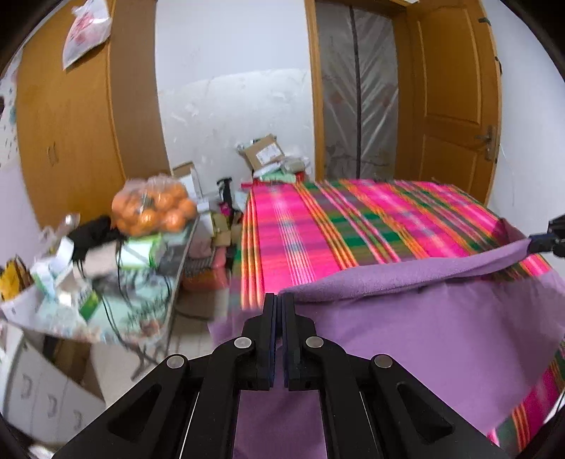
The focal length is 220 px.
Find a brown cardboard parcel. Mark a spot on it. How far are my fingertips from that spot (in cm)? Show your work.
Where the fingertips would meet: at (280, 298), depth ≈ 13.1 cm
Brown cardboard parcel: at (263, 152), depth ≈ 115.7 cm
Forward = object depth − fingertip depth = 115.7 − 13.1 = 102.6 cm
Right of the fingertips ≈ -9.7 cm
Down from the fingertips ≈ -54.4 cm
Straight-line distance = √(forward² + right² + down²) = √(102.6² + (-9.7)² + (-54.4)²) = 116.5 cm
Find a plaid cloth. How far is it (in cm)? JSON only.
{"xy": [303, 233], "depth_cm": 39.6}
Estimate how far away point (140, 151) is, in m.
0.84
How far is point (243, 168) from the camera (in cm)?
132.3
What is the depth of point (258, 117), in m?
1.16
